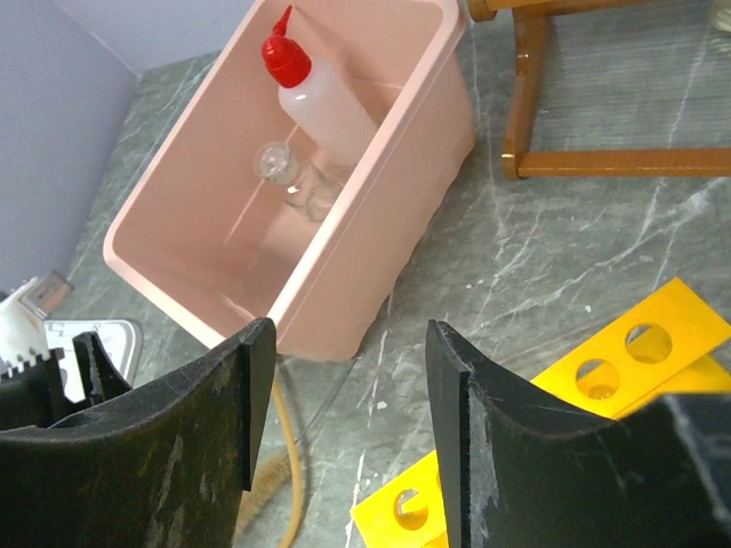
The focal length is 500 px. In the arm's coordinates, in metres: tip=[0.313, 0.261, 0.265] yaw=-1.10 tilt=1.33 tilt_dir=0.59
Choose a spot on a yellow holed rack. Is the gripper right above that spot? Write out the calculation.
Yellow holed rack: pixel (643, 360)
Spot straight below the gripper: (519, 430)
Offset right in the image ≈ 0.085 m
Offset up in the image ≈ 0.021 m
Image right, in the arm's axes = (cos(yaw), sin(yaw)) = (cos(-1.10), sin(-1.10)) = (0.454, -0.891)
Image up, in the arm's axes = (-sin(yaw), cos(yaw)) = (0.891, 0.454)
Move = offset right × image right + offset up × image up = 0.085 × (0.454, -0.891) + 0.021 × (0.891, 0.454) = (0.057, -0.066) m
New position = tip + move = (0.313, 0.261) + (0.057, -0.066) = (0.370, 0.195) m
Distance to move = √(0.057² + (-0.066)²) = 0.087 m
Lined up (within 0.02 m)? 0.087 ≥ 0.02, so no
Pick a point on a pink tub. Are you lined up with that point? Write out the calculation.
Pink tub: pixel (213, 248)
Spot straight below the gripper: (519, 430)
Offset right in the image ≈ -0.263 m
Offset up in the image ≈ 0.180 m
Image right, in the arm's axes = (cos(yaw), sin(yaw)) = (cos(-1.10), sin(-1.10)) = (0.454, -0.891)
Image up, in the arm's axes = (-sin(yaw), cos(yaw)) = (0.891, 0.454)
Move = offset right × image right + offset up × image up = -0.263 × (0.454, -0.891) + 0.180 × (0.891, 0.454) = (0.041, 0.316) m
New position = tip + move = (0.313, 0.261) + (0.041, 0.316) = (0.354, 0.577) m
Distance to move = √(0.041² + 0.316²) = 0.319 m
Lined up (within 0.02 m)? 0.319 ≥ 0.02, so no
